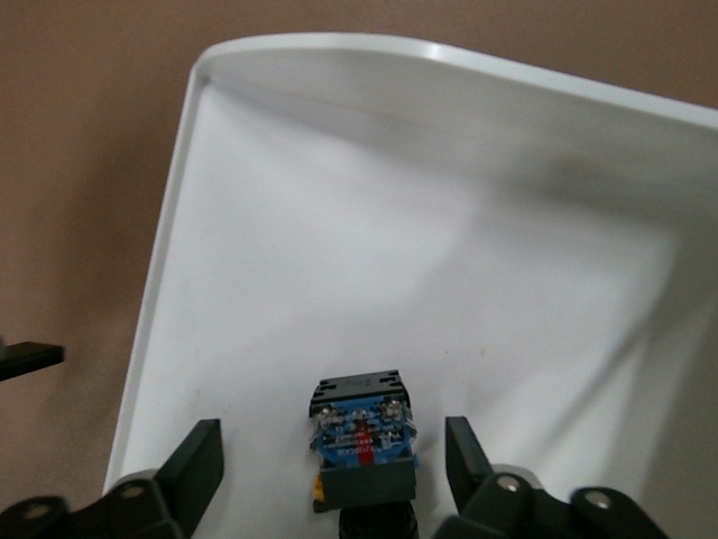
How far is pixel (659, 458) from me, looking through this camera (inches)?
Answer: 7.0 in.
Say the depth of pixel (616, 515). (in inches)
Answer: 3.7 in.
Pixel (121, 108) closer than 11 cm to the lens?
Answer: Nope.
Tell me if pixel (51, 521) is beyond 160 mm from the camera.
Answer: Nope.
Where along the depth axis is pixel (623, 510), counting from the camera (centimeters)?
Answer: 9.5 cm.
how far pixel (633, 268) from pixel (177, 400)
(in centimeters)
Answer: 19.2 cm.
